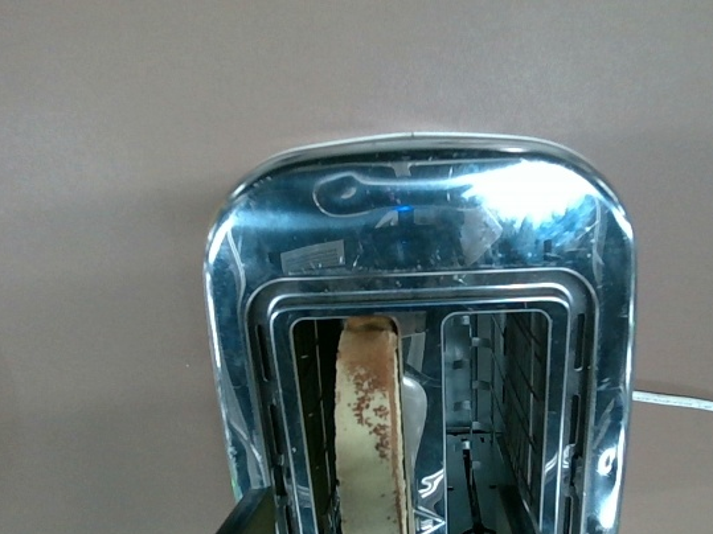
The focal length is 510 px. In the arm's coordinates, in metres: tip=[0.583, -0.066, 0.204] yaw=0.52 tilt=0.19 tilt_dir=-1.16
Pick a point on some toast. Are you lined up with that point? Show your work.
Toast: at (369, 463)
Where the gripper would land: (384, 505)
Error right in the image ≈ -0.004 m
Error up in the image ≈ 0.019 m
Image right, in the arm's axes = (cos(yaw), sin(yaw)) = (cos(0.52), sin(0.52)) = (0.868, 0.497)
Image up, in the arm's axes = (-sin(yaw), cos(yaw)) = (-0.497, 0.868)
Move = error right * image right + error up * image up = -0.004 * (0.868, 0.497) + 0.019 * (-0.497, 0.868) = (-0.013, 0.015) m
New position = tip + move = (0.583, -0.066) + (-0.013, 0.015) = (0.570, -0.051) m
Length of the move = sqrt((-0.013)^2 + 0.015^2) = 0.01985 m
Lined up (within 0.02 m)? 0.01985 < 0.02, so yes
